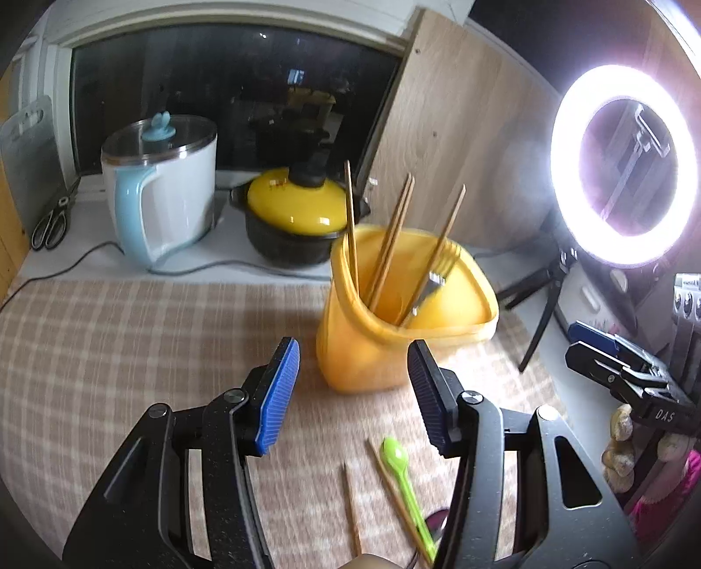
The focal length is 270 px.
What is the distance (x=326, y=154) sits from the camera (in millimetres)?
483

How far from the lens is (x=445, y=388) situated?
0.079m

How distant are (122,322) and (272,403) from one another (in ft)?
0.903

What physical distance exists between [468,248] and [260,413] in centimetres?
59.0

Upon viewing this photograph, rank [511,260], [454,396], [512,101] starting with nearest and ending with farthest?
[454,396]
[512,101]
[511,260]

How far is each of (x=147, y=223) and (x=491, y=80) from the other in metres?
0.552

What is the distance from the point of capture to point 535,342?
33.4cm

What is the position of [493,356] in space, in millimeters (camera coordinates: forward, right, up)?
(363, 218, -122)

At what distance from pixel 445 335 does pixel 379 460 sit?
5.98 inches

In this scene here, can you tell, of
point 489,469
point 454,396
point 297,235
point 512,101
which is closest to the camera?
point 489,469

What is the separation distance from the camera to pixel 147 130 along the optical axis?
23.2 centimetres

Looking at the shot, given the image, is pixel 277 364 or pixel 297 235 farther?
pixel 297 235

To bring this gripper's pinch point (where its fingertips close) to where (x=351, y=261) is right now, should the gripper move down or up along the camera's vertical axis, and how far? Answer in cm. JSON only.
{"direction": "up", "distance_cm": 4.7}

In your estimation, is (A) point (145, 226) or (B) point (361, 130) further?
(B) point (361, 130)

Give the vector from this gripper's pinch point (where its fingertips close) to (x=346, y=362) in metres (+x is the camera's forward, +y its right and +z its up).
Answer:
(0.081, -0.004, -0.035)

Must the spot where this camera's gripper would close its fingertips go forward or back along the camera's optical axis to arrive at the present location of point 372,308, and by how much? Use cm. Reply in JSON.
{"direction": "forward", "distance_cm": 11.1}

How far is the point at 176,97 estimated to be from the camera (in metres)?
0.309

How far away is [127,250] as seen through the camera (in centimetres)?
22.3

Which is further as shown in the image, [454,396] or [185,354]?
[185,354]

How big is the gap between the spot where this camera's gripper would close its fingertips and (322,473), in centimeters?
16.3

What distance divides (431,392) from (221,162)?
1.679ft

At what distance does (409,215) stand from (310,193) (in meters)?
0.225

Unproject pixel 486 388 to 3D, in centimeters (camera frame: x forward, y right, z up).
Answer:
(31.9, 18.8, -15.5)

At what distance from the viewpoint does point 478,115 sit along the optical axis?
0.369 metres

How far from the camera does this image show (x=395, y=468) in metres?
0.216

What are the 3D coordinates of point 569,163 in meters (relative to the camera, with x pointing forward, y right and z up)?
(0.208, 0.244, 0.128)

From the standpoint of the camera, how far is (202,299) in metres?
0.283
